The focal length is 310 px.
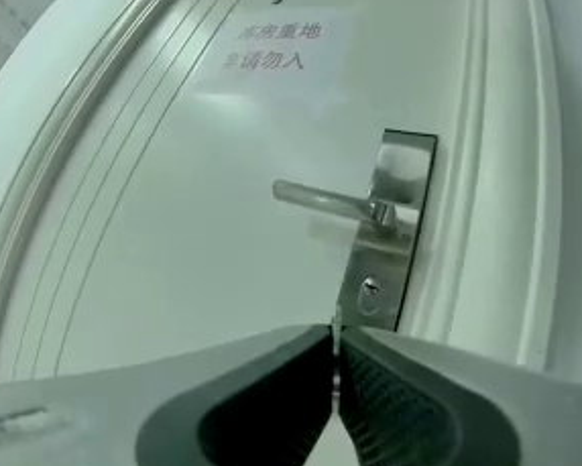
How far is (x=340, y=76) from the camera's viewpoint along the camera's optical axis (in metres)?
0.41

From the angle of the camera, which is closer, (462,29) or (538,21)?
(538,21)

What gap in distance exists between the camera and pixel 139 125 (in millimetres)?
575

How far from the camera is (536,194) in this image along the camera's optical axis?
0.750 ft

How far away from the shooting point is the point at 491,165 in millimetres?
261

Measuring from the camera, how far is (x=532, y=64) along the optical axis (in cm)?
25.2

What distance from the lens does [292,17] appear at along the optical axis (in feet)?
1.63

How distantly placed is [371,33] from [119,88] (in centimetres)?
61.3

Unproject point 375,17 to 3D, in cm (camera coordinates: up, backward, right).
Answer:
(36.3, -42.1, 13.7)

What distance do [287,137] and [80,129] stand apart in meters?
0.58

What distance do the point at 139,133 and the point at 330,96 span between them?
39.4 cm

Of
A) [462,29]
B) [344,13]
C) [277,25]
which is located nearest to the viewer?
[462,29]

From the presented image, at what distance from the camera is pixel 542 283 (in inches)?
8.38

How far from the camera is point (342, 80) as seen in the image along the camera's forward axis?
41.0cm

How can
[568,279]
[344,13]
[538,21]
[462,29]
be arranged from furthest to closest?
[344,13] → [462,29] → [538,21] → [568,279]

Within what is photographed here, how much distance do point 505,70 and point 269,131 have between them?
0.33 m

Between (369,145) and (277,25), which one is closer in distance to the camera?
(369,145)

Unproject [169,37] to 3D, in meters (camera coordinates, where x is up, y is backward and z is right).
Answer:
(0.465, -0.647, -0.318)

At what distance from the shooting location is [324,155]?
0.39 meters

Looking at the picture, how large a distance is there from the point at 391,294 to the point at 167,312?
301mm

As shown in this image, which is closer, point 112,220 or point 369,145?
point 369,145

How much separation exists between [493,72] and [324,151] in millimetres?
239

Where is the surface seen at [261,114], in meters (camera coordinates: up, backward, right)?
(0.181, -0.453, -0.049)
